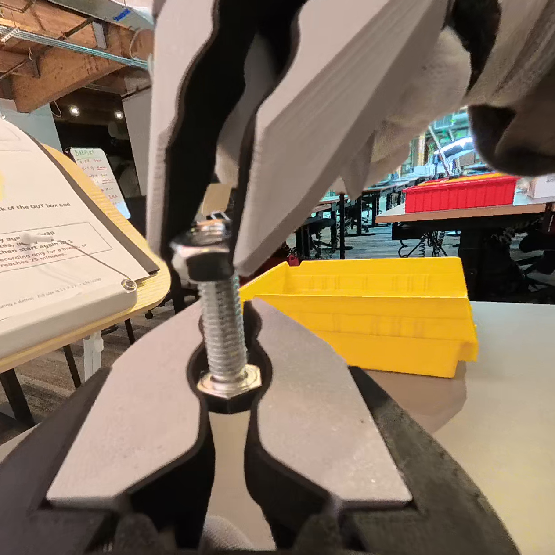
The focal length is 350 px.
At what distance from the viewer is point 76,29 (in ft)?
14.527

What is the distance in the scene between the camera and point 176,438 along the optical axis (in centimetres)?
6.7

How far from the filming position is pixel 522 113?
188 millimetres

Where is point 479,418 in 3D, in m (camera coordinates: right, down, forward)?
(0.194, 0.143, 0.359)

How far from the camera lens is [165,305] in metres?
3.554

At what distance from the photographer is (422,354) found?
0.432 meters

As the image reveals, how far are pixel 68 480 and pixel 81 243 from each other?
0.293 meters

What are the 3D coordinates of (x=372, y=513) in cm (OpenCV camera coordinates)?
(1.6, 4.1, 5.8)

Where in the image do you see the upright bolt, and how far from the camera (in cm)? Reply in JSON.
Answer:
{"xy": [222, 332], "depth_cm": 7.9}

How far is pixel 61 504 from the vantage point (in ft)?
0.169

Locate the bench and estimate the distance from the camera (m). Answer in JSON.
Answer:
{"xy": [539, 414], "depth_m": 0.360}

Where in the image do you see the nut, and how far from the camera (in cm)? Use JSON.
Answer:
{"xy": [199, 261], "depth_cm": 7.3}

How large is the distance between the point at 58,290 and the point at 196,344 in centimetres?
21.2

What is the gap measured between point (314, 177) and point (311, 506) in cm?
6.1

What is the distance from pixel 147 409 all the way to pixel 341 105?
73mm

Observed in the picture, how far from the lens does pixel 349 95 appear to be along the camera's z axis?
0.241 ft

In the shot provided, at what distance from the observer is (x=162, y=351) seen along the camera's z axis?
0.306ft
